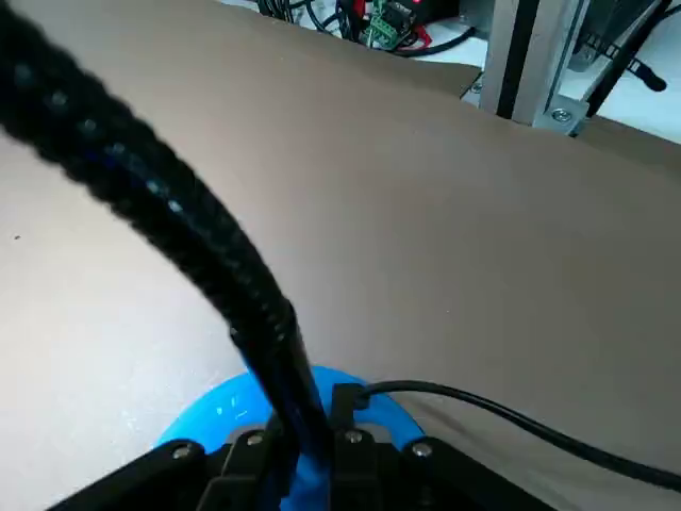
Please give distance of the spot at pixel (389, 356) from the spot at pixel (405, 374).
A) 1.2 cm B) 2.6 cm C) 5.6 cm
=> A
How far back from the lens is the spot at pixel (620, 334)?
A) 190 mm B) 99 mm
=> A
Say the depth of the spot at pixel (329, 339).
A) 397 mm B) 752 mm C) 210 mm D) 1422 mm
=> C
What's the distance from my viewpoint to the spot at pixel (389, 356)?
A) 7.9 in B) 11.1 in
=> A
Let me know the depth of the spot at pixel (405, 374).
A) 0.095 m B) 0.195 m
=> B
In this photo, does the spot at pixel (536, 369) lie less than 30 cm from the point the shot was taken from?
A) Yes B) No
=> A
